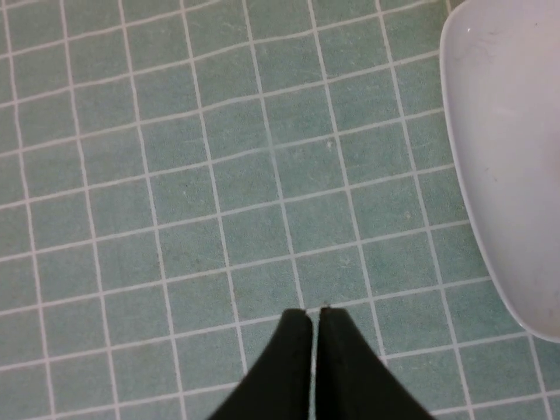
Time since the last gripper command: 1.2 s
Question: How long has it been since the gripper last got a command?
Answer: It has been 1.2 seconds since the last gripper command.

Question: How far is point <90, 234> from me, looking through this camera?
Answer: 38.9 centimetres

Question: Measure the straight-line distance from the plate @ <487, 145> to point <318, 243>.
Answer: 13.1 centimetres

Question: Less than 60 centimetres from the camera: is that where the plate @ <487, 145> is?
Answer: yep

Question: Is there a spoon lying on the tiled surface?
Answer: No, there isn't

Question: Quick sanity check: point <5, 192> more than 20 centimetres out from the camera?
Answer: yep

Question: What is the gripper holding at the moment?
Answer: The gripper doesn't appear to be holding anything.

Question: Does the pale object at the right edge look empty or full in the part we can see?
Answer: Empty

